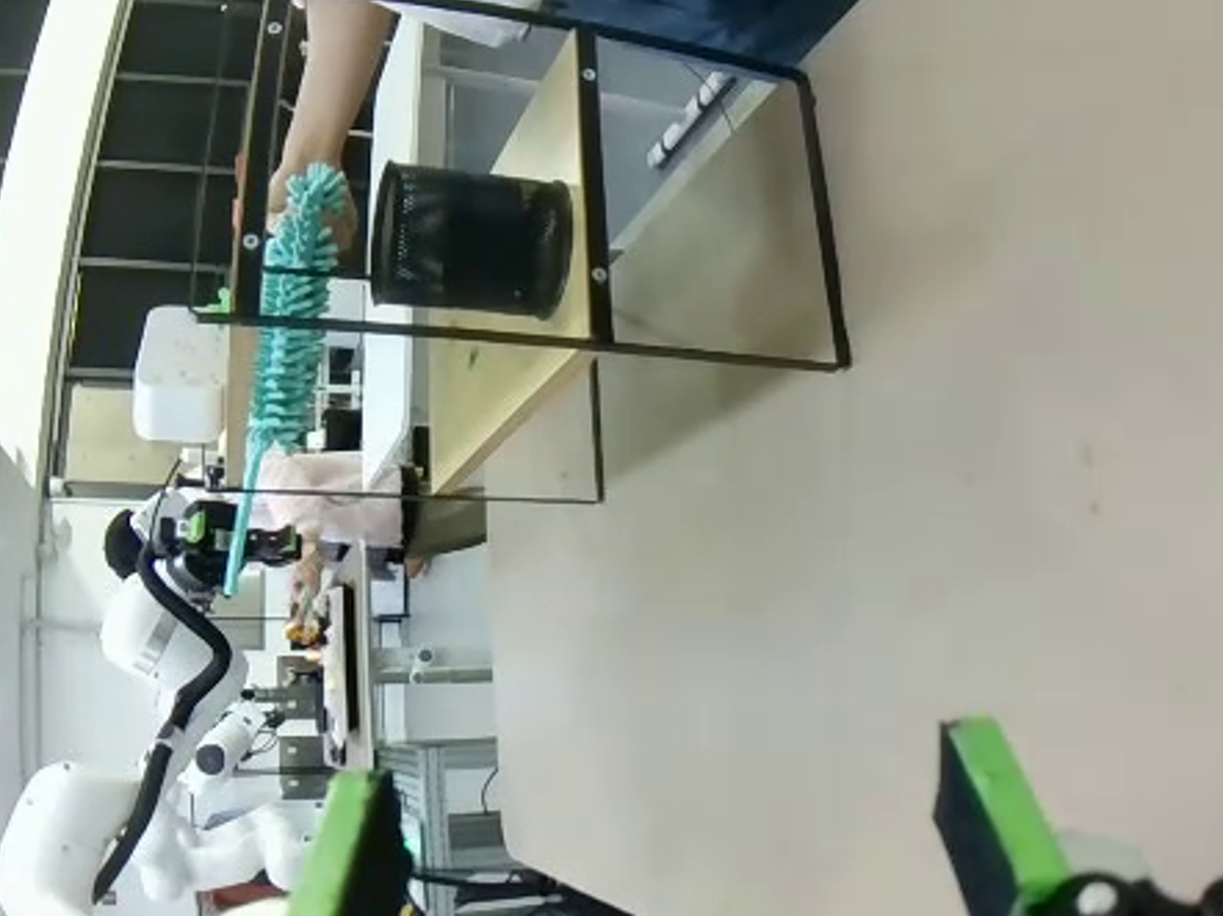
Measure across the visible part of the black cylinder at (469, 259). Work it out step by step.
Real span ~ 7.8 cm
Endpoints: (465, 309), (478, 176)
Span in pixels = sqrt((478 - 465)**2 + (309 - 176)**2) = 134 px
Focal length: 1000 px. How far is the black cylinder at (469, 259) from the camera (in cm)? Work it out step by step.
Depth = focal length * real span / span in pixels = 1000 * 7.8 / 134 = 58.2 cm
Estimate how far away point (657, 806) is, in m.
0.793
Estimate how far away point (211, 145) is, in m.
5.267
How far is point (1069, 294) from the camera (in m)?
0.412
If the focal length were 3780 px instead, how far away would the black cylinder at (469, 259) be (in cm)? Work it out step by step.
Depth = focal length * real span / span in pixels = 3780 * 7.8 / 134 = 220.0 cm
